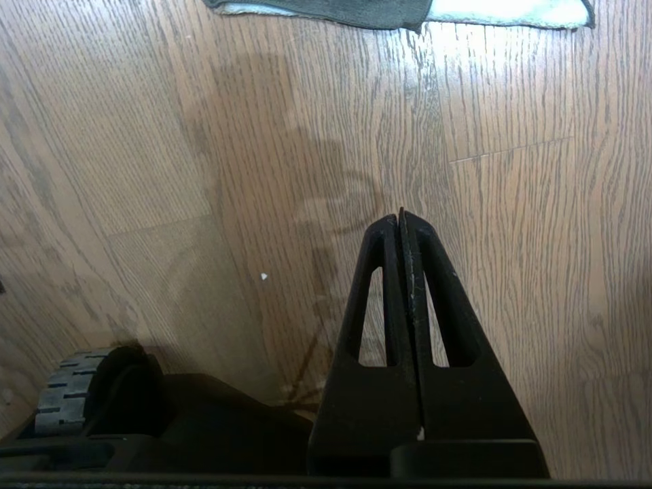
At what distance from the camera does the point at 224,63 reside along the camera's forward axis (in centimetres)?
41.7

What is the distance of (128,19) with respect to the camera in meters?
0.410

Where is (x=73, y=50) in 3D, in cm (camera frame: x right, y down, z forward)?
(-23.8, -18.3, 42.4)

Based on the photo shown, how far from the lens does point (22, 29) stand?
0.421 m

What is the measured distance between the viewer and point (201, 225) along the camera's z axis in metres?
0.484

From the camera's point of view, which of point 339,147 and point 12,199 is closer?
point 339,147

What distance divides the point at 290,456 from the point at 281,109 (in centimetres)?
38.3

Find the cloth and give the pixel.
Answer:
(362, 11)

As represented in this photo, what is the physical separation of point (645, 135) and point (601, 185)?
0.204 feet

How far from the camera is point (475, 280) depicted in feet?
1.593

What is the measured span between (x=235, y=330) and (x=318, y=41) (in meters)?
0.335

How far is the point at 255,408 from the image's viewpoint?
561mm

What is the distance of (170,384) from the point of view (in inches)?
22.26

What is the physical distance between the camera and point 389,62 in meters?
0.406

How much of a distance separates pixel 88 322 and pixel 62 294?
0.044 meters

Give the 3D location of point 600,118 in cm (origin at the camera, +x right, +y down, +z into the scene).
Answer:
(27.1, -12.5, 40.8)

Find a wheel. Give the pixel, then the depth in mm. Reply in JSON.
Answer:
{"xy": [73, 393], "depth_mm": 447}

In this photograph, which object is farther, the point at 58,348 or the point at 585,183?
the point at 58,348
